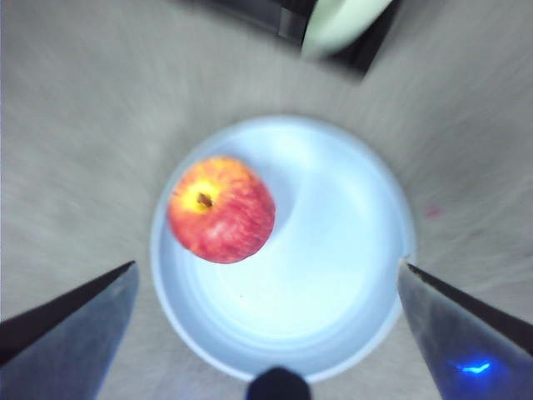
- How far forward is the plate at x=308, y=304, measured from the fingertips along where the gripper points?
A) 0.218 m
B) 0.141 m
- B) 0.141 m
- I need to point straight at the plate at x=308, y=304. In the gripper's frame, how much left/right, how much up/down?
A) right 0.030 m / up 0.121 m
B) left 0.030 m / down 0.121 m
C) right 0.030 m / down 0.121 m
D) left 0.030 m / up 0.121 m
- C) right 0.030 m / down 0.121 m
